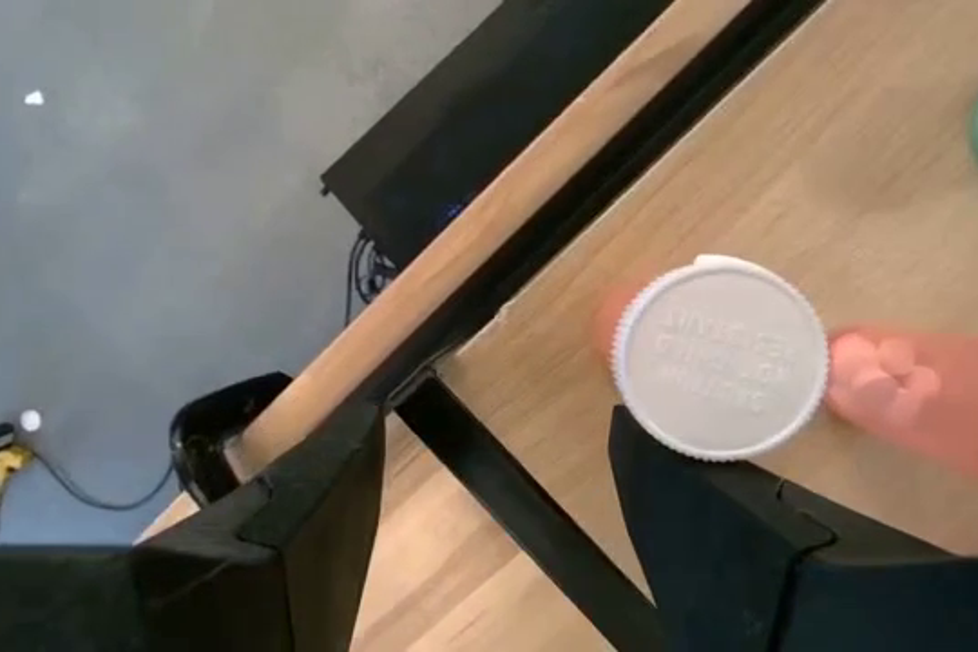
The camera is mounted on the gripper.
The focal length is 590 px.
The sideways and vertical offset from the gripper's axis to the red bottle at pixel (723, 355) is 3 cm right and 2 cm up.
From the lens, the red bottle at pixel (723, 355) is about 8 cm away.
